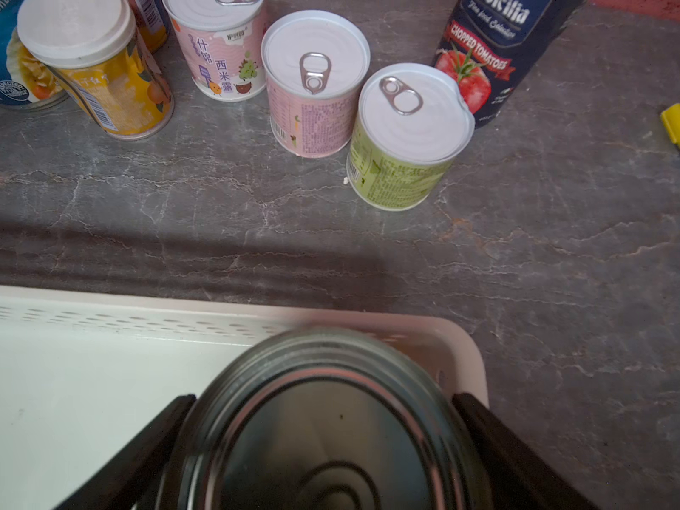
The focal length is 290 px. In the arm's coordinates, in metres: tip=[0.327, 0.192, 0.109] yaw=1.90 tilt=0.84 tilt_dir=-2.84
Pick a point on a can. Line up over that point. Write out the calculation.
Can: pixel (315, 52)
Where the gripper would land: (322, 413)
Offset right in the picture: about -0.004 m
Offset up in the picture: about 0.203 m
Picture right, in the arm's axes = (cos(yaw), sin(yaw)) = (cos(1.90), sin(1.90)) = (-0.323, 0.946)
Picture up, in the arm's axes = (-sin(yaw), cos(yaw)) = (-0.946, -0.323)
Move = offset right * picture right + offset up * picture up = -0.004 * (-0.323, 0.946) + 0.203 * (-0.946, -0.323) = (-0.191, -0.069) m
New position = tip + move = (0.327, 0.192) + (-0.191, -0.069) = (0.136, 0.123) m
Distance to move = sqrt((-0.191)^2 + (-0.069)^2) = 0.203 m
Lined up to begin with (within 0.02 m)? 0.203 >= 0.02, so no
